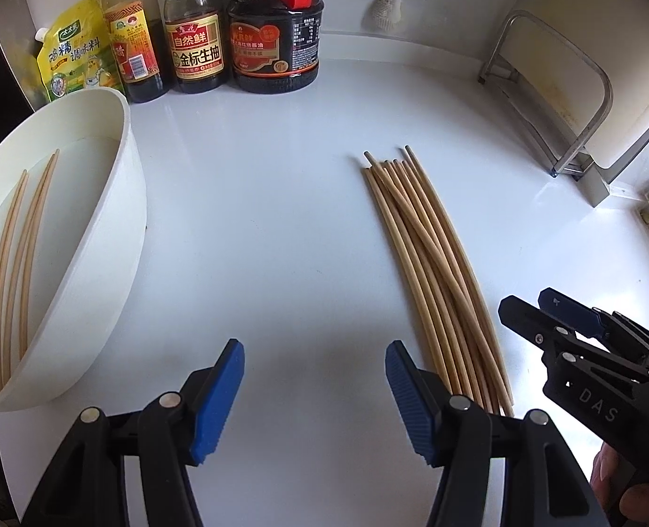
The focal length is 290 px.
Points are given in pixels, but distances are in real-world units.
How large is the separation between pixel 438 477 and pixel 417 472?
0.018 meters

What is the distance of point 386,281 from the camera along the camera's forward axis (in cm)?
19.3

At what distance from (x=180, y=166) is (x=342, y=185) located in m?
0.144

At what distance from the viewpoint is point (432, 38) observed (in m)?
0.307

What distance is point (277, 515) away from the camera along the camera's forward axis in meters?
0.121

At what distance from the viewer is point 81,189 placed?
17.7cm

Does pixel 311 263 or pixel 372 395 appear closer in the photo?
pixel 372 395

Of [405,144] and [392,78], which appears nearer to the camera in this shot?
[405,144]

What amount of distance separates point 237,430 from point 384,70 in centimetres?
42.9

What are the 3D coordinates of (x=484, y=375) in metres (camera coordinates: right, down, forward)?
(0.112, 0.077, 0.167)

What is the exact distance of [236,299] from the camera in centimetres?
17.8

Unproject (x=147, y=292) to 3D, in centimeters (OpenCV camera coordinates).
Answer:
(-12.4, 1.9, 17.3)

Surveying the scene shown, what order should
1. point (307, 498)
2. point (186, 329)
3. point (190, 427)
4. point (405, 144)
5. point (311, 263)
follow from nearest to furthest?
1. point (190, 427)
2. point (307, 498)
3. point (186, 329)
4. point (311, 263)
5. point (405, 144)

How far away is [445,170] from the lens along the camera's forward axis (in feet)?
0.814

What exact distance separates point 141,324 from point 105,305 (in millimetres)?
38

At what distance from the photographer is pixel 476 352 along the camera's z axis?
0.172 metres

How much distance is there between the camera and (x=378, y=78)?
1.027ft

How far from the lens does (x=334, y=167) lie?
234 mm

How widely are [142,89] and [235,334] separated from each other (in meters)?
0.310

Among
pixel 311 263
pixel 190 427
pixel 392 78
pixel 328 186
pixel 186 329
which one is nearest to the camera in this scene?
pixel 190 427

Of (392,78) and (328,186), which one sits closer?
(328,186)

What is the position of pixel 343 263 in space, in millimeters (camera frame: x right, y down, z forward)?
(13, 0, 196)

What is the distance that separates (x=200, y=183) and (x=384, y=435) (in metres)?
0.229
